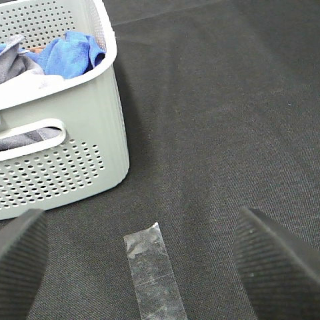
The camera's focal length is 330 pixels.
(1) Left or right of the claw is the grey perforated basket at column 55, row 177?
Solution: The grey perforated basket at column 55, row 177? left.
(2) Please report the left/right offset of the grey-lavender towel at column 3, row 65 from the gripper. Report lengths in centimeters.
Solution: About 17.9 centimeters to the left.
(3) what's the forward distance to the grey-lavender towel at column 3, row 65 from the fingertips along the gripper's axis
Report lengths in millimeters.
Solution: Roughly 356 millimeters ahead of the tips.
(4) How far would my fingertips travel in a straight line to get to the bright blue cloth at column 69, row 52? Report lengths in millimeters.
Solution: About 433 millimeters straight-line.
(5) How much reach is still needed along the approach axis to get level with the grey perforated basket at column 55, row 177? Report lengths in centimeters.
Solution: 23.8 centimeters forward.
